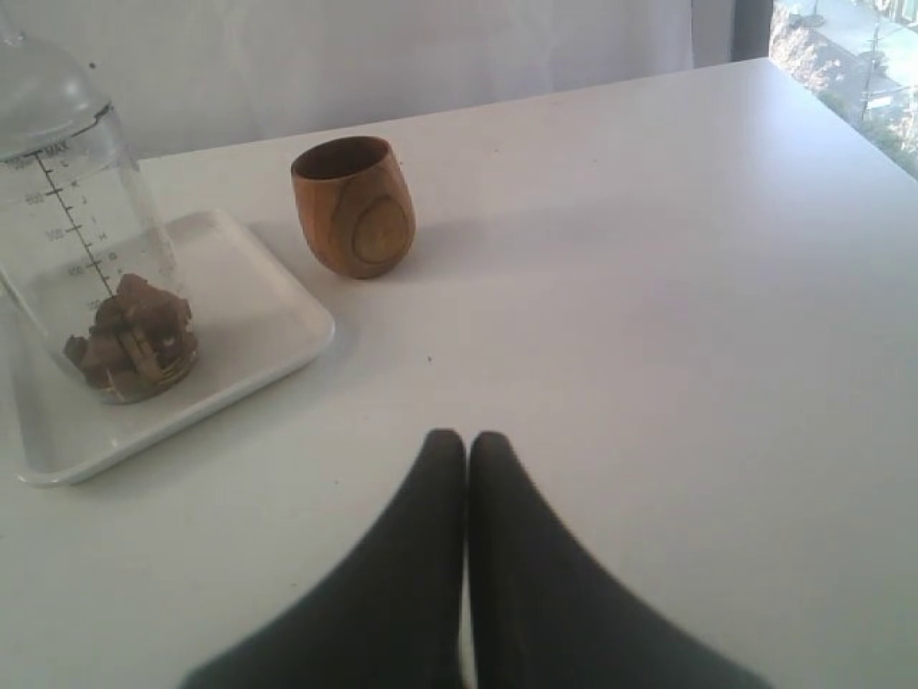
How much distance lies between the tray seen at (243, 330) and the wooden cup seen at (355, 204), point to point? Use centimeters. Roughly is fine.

approx. 11 cm

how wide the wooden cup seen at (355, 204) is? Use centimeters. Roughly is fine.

approx. 8 cm

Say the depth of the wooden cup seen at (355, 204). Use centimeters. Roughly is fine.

approx. 47 cm

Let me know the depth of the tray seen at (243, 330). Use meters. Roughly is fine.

approx. 0.47 m

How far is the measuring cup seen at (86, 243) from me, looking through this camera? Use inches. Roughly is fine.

approx. 14 in

